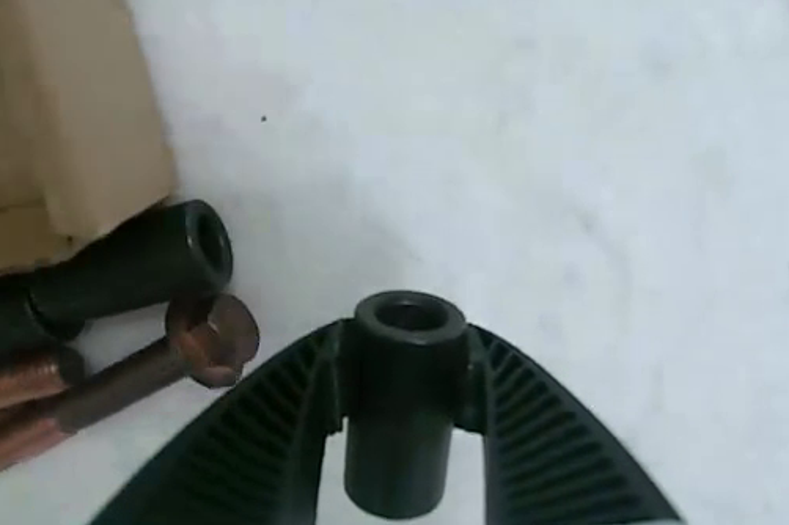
Query: Give your best guess for how wide the black sleeve located at x=400, y=409 is. [cm] Roughly is fine.
Result: 2 centimeters
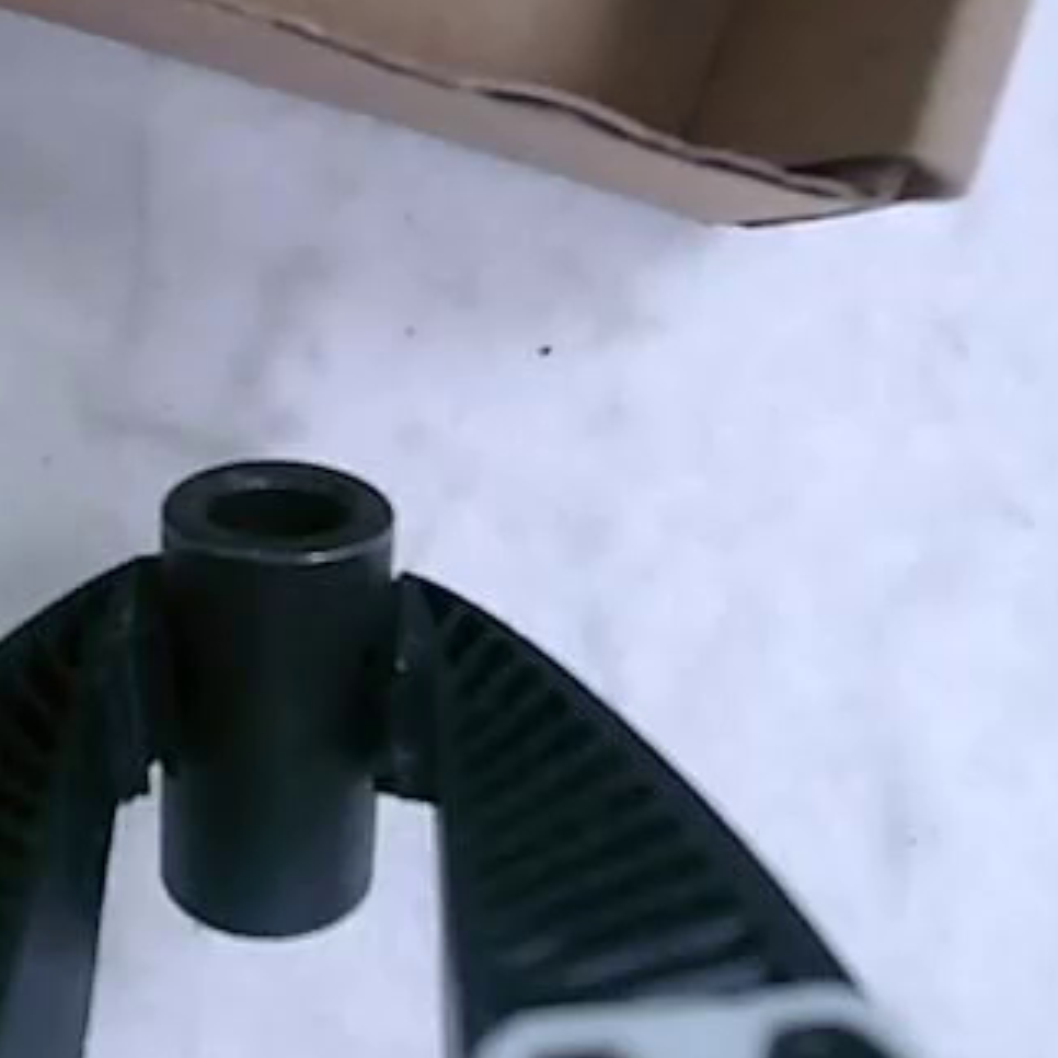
Query: Give your best guess for how wide the sleeve is. [cm] Roughly is fine.
Result: 2 centimeters
